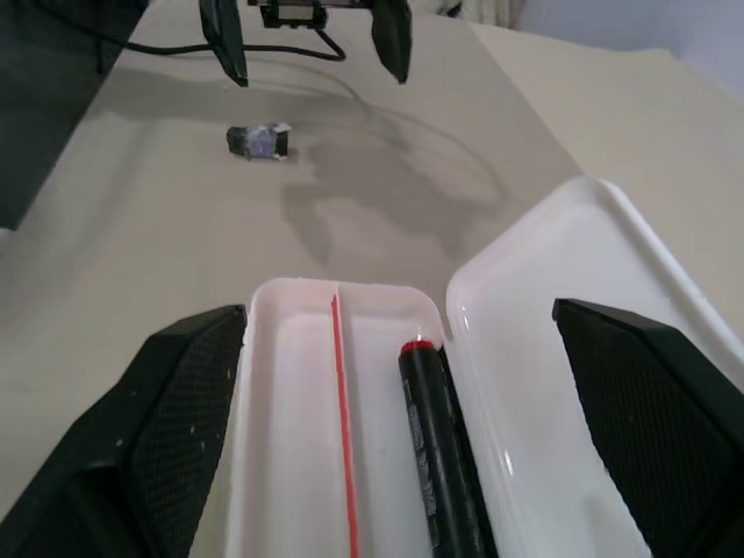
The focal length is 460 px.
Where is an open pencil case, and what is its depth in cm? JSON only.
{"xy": [292, 465], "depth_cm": 16.7}
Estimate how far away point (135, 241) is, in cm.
22.5
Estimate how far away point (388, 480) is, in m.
0.173
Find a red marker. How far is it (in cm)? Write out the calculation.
Position in the image: (442, 449)
Endpoints: (416, 456), (469, 446)
Span in pixels = √((469 − 416)² + (456 − 446)²) = 54 px
Real span ≈ 2.1 cm
Depth = focal length × real span / span in pixels = 460 × 2.1 / 54 = 17.9 cm
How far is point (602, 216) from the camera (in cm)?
17.0
